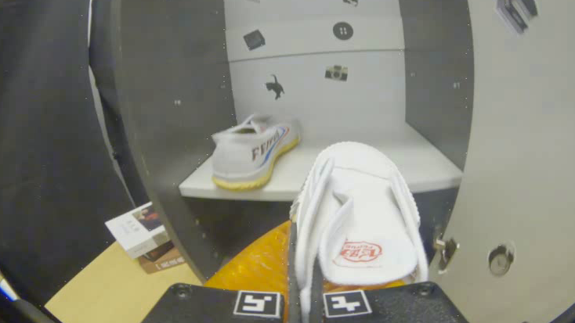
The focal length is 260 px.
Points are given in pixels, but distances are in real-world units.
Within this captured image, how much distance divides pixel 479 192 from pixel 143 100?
1.205ft

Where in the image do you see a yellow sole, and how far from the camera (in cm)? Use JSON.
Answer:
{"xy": [244, 184], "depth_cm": 27.0}

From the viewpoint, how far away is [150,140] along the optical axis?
0.845 ft

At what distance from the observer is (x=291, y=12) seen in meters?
0.409

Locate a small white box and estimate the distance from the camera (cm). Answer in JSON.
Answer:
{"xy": [139, 228], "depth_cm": 51.8}

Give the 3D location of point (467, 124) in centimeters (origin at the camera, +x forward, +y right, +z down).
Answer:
(22.7, 19.4, -3.9)

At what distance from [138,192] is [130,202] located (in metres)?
0.078

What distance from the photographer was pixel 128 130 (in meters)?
0.230

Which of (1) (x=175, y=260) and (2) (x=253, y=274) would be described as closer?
(2) (x=253, y=274)

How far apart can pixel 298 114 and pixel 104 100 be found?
2.587 ft

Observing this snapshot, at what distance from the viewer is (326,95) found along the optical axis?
1.558ft

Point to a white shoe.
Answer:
[357, 213]

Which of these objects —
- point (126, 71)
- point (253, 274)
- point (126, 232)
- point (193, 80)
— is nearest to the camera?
point (253, 274)

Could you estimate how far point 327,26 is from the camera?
413mm

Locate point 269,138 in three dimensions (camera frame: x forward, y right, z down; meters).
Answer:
(0.297, -0.021, -0.031)

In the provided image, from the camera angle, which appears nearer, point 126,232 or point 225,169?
point 225,169

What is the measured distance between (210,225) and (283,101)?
0.298 meters

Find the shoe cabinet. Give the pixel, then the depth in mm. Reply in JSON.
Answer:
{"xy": [165, 57], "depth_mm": 272}

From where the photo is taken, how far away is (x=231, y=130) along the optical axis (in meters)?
0.319

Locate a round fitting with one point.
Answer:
(500, 260)

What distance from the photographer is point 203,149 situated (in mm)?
380

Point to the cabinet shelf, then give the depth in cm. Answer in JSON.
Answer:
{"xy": [424, 171], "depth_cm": 27.6}

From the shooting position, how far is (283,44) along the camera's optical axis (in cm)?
44.0
